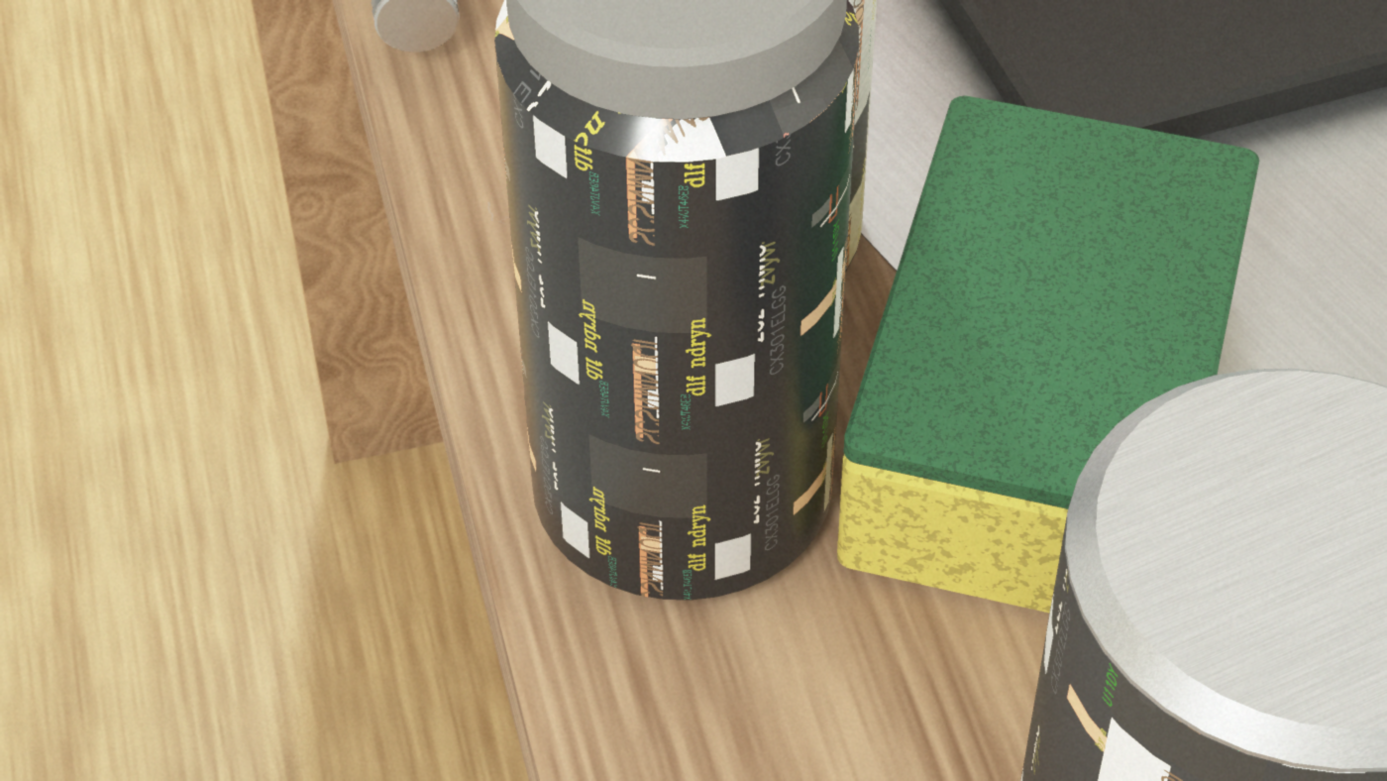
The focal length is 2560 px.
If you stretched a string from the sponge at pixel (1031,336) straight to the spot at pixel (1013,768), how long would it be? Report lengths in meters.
0.083
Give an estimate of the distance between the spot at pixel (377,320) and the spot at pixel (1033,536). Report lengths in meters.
0.849
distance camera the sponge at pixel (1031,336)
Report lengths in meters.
0.497
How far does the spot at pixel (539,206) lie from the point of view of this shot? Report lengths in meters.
0.431
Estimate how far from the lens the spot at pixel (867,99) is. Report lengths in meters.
0.529
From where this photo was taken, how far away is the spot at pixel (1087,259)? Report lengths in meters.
0.510
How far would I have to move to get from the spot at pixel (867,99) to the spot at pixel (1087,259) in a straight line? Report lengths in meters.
0.057
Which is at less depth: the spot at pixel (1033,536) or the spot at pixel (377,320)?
spot at pixel (1033,536)
